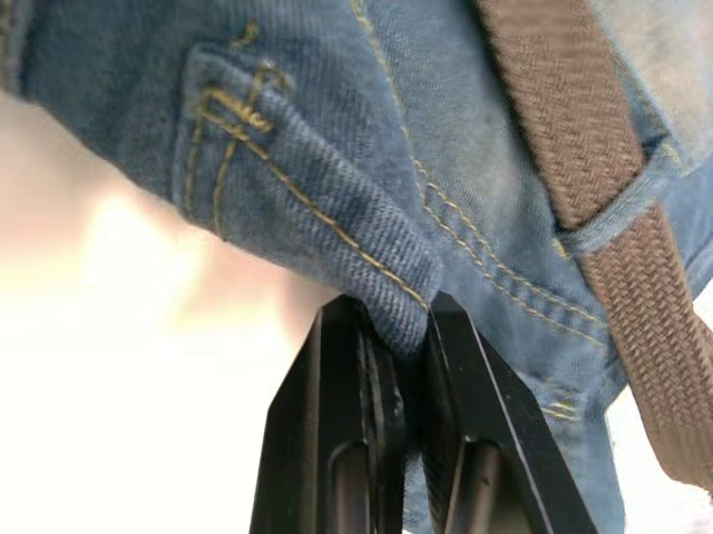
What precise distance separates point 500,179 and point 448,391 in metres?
0.07

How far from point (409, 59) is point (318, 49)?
37 mm

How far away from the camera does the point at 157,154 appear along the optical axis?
0.07 meters

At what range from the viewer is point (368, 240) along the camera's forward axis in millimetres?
68

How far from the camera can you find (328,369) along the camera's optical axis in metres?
0.06

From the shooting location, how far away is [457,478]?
0.197ft

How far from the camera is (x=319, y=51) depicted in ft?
0.23

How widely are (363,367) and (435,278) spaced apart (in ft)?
0.07

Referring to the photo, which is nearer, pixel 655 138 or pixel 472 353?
pixel 472 353

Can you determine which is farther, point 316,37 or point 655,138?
point 655,138

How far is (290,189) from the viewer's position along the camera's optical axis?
66 millimetres

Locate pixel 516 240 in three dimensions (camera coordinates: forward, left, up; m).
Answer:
(0.120, -0.044, 0.006)

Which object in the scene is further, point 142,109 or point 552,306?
point 552,306

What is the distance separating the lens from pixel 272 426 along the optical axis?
6.1 cm

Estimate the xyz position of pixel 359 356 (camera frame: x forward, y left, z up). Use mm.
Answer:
(65, 0, -14)

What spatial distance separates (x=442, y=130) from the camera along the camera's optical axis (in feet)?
0.35

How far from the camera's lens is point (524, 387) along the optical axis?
0.217 ft

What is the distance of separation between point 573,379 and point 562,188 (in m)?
0.06

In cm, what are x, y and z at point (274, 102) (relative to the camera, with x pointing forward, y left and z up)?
(6.5, 1.2, 2.4)

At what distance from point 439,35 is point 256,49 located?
56 mm

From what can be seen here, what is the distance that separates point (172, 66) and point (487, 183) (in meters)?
0.08
